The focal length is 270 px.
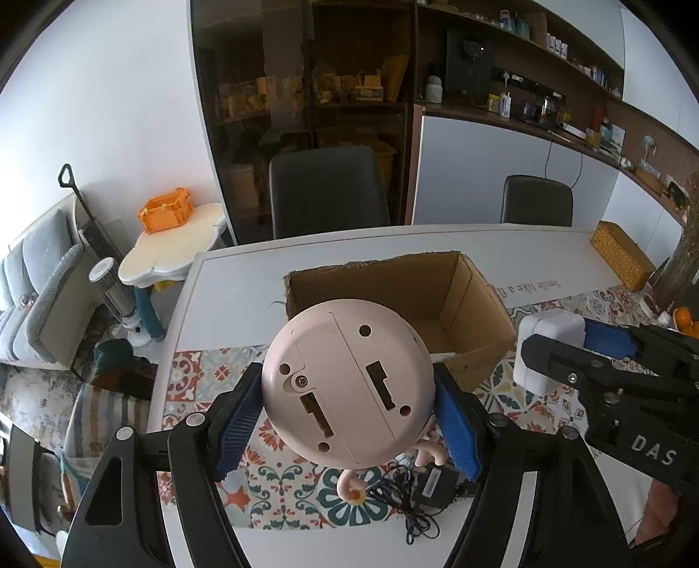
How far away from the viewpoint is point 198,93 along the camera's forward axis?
0.680 m

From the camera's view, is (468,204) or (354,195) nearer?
(354,195)

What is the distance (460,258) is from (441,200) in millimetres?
873

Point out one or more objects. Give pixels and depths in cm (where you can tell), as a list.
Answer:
- yellow woven box (621, 258)
- charger (542, 326): 11.4 cm

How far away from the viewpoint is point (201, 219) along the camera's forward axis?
48.40 inches

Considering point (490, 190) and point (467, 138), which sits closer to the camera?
point (467, 138)

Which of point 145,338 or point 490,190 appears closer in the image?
point 490,190

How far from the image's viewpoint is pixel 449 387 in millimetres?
92

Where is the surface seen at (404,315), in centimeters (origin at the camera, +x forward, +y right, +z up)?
(40.8, 8.9, -2.9)

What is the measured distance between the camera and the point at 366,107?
0.977m

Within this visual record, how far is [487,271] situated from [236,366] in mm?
531

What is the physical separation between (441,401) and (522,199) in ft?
2.675

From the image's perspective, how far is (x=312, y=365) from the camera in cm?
9.5

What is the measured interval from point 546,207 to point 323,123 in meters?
0.957

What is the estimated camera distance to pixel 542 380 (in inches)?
4.35

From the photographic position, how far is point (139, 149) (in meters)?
1.004

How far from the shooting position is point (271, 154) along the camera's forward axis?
1.064 metres

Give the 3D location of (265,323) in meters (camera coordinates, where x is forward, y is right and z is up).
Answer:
(0.455, -0.143, -0.046)
